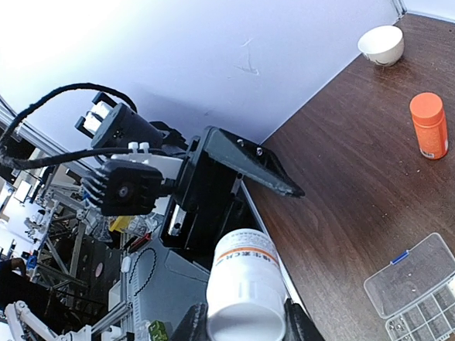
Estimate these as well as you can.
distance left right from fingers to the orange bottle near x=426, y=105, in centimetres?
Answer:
To be in line with the orange bottle near x=426, y=105, the fingertips should slide 26.1 cm right.
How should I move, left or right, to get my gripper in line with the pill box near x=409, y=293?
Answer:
Relative to my fingers, the pill box near x=409, y=293 is on my right.
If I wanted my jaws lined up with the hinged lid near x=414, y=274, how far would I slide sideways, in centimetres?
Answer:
I need to move sideways to line up with the hinged lid near x=414, y=274, and the move is 24.2 cm right.
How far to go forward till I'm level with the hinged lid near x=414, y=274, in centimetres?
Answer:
Ignoring sideways offset, the hinged lid near x=414, y=274 is ahead of the fingertips along the tool axis by 15.6 cm.
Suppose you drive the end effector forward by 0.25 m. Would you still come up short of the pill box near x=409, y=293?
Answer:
no
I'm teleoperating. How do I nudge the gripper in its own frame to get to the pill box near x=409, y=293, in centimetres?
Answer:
In the end effector's own frame, reaching the pill box near x=409, y=293 takes a move of 23.1 cm right, 18.0 cm down and 13.6 cm forward.
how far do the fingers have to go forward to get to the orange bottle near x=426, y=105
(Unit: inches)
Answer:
Looking down the gripper's axis, the fingertips are behind the orange bottle near x=426, y=105 by 10.1 in.
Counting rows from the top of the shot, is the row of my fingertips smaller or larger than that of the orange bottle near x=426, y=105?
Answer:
The row number is larger for the fingertips.
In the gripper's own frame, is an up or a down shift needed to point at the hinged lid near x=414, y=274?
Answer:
For pointing at the hinged lid near x=414, y=274, the required vertical shift in the gripper's own frame is down.
